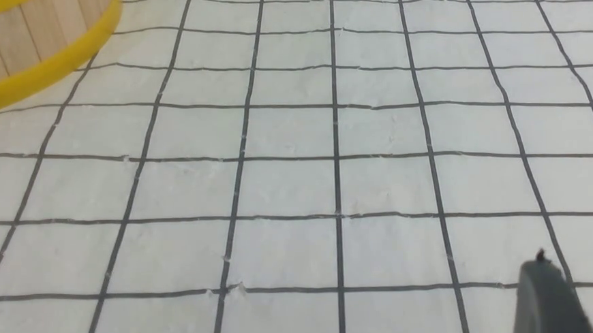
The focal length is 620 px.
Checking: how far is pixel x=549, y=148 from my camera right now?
30.9 cm.
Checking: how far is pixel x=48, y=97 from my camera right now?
35.4 cm.
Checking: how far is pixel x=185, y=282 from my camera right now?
26.1 cm.
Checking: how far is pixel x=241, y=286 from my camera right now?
25.8 cm.
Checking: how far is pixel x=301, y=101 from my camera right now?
34.5 cm.
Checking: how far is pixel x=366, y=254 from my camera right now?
26.6 cm.
